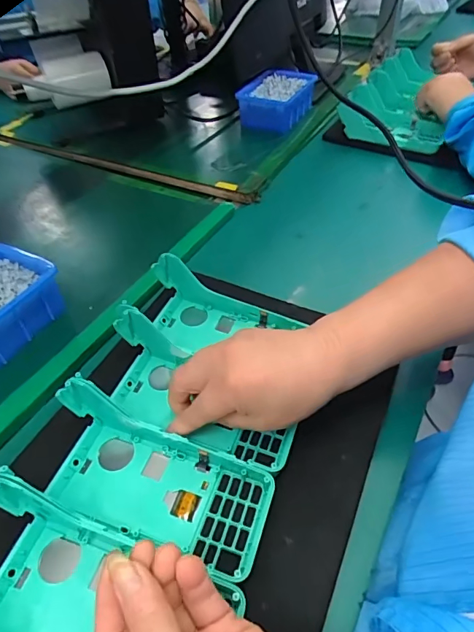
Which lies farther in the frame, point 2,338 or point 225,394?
point 2,338

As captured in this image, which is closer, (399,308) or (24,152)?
(399,308)

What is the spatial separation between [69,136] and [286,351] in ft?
2.04

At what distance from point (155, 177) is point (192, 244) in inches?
7.29

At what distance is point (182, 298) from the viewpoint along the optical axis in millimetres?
437

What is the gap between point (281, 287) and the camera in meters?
0.51

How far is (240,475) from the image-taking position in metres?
0.32

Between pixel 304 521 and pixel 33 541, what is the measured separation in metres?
0.18

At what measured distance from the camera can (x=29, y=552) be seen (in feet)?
0.93

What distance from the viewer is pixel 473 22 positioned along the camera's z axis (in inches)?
50.63

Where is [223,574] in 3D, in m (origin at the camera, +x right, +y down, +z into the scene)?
(-0.008, 0.162, 0.266)

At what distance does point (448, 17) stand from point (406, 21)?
176 mm

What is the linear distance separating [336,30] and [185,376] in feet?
3.22

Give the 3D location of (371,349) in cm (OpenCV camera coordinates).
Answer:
(9.4, 2.4, 29.6)

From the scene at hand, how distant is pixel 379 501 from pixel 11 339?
0.34 metres

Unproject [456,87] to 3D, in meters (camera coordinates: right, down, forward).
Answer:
(0.365, -0.381, 0.707)

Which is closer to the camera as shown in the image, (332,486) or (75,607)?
(75,607)

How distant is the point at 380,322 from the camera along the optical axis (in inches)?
11.65

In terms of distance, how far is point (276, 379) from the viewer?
29.0 centimetres

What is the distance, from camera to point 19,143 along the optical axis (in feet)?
2.38

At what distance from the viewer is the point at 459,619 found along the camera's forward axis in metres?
0.15

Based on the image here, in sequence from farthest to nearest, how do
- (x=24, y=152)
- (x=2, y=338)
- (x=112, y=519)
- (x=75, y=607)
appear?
(x=24, y=152)
(x=2, y=338)
(x=112, y=519)
(x=75, y=607)

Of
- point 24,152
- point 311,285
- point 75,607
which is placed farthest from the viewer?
point 24,152
